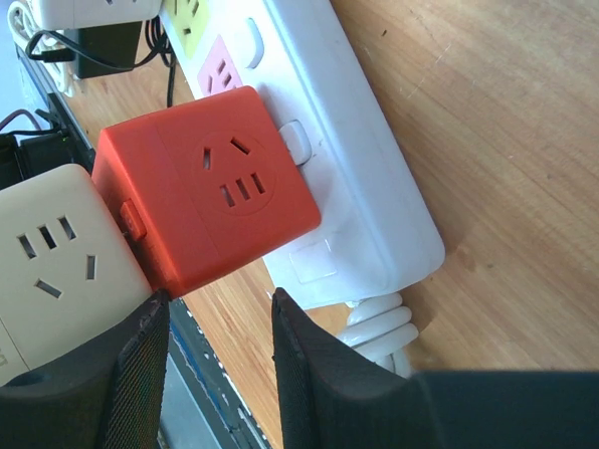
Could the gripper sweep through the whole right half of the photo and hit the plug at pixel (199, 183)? no
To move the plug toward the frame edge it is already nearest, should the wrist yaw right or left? right
